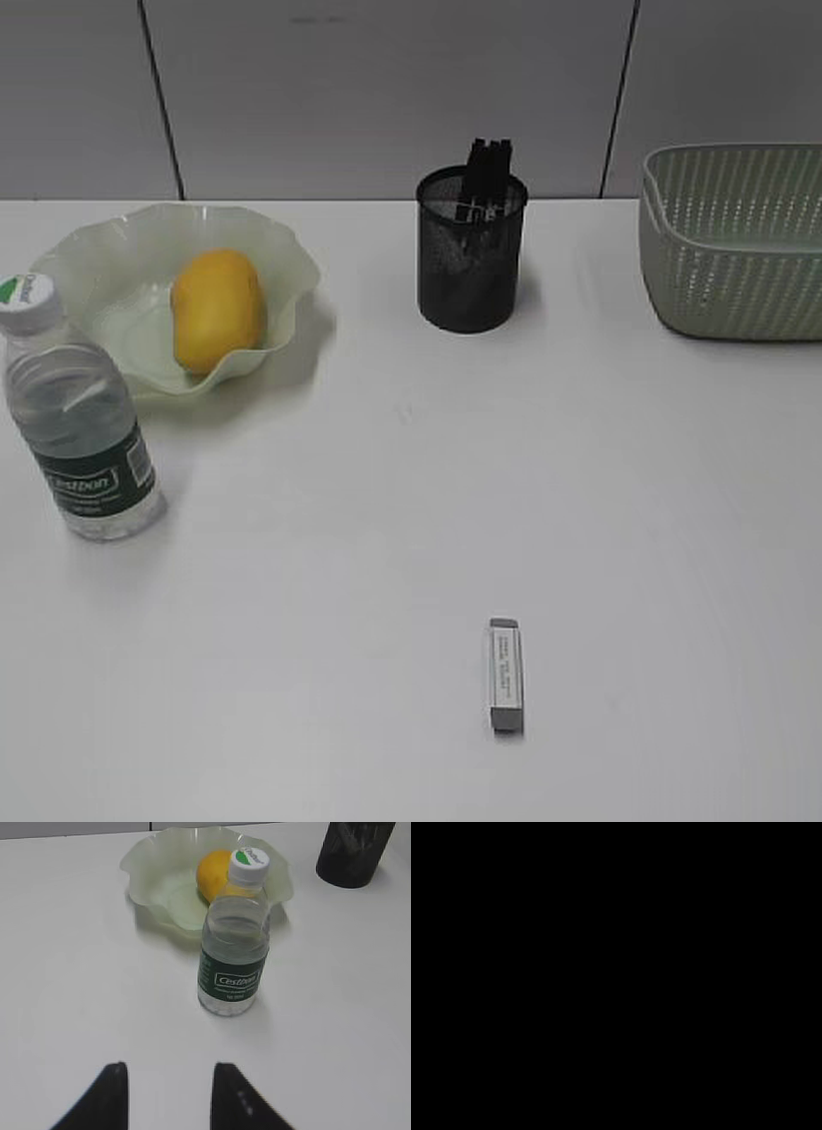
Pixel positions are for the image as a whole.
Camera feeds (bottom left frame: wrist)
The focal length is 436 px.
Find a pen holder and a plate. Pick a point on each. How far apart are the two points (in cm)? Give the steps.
Pen holder: at (355, 838), depth ≈ 56.2 cm
Plate: at (159, 879), depth ≈ 59.3 cm
Gap across the image ≈ 25.3 cm
Depth gap = 59.3 − 56.2 = 3.1 cm
Total distance = √(gap across the image² + depth gap²) = √(25.3² + 3.1²) = 25.5 cm
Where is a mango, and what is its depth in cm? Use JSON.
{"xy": [213, 872], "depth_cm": 54.0}
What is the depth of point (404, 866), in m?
0.647
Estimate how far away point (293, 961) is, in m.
0.506
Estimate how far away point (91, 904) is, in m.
0.570
